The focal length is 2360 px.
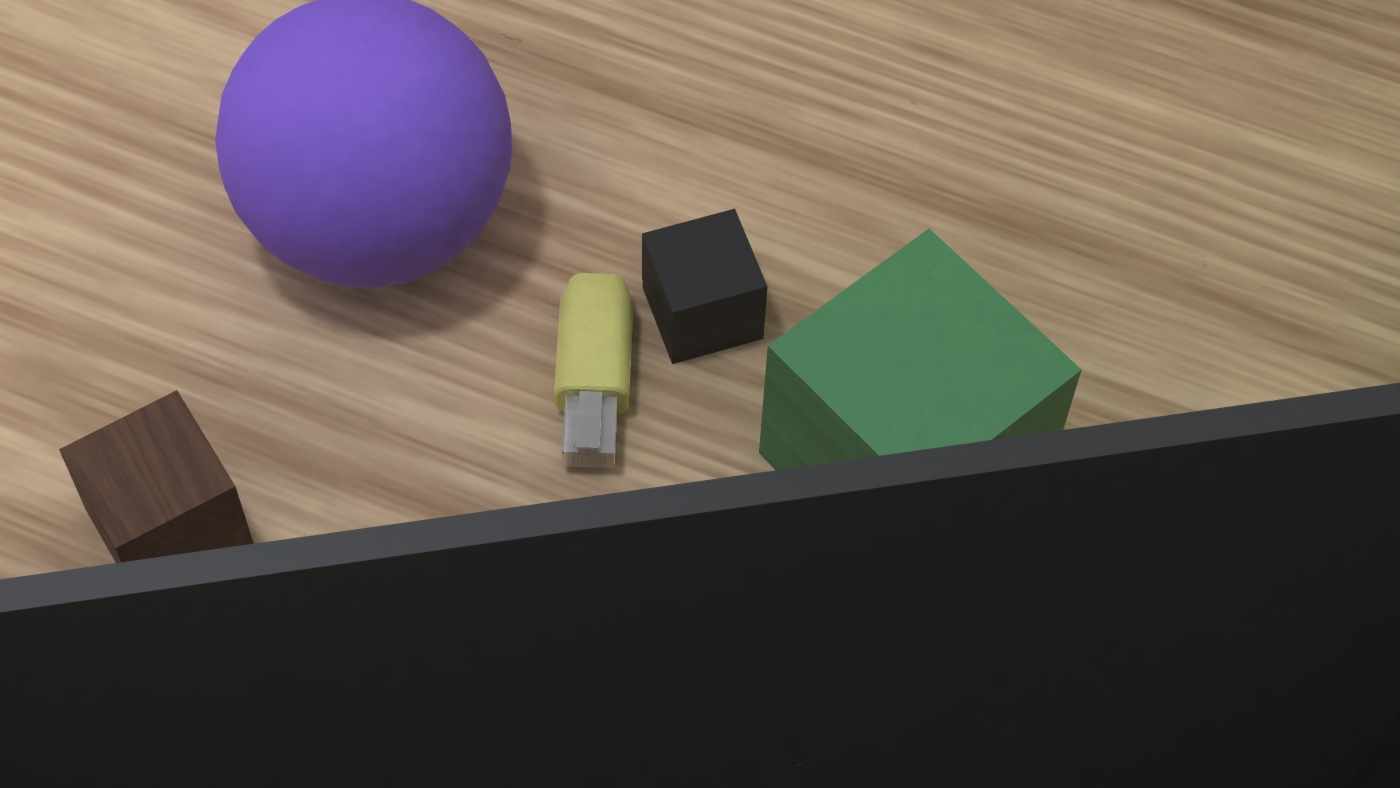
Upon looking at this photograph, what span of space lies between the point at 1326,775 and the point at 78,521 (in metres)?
0.274

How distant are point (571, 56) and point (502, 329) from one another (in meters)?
0.082

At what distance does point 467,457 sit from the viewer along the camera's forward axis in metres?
0.535

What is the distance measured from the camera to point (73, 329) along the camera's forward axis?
55.0 centimetres

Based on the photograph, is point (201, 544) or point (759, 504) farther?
point (201, 544)

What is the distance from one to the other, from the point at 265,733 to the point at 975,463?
0.123 m

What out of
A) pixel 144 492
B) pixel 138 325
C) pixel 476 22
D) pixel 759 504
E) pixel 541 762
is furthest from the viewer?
pixel 476 22

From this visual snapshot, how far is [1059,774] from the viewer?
0.458 meters

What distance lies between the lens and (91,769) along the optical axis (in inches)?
14.90

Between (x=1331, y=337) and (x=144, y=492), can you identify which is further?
(x=1331, y=337)

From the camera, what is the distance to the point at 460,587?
345mm

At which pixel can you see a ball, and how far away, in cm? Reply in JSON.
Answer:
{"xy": [363, 140], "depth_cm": 50.5}

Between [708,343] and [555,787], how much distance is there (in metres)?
0.153

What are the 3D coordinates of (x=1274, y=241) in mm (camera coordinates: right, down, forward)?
(138, -37, 569)

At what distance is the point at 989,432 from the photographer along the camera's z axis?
1.597 feet

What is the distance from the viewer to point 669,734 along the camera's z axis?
16.02 inches

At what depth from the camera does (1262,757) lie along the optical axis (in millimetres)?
469

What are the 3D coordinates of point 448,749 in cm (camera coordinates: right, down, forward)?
(-4.2, 6.0, 39.6)
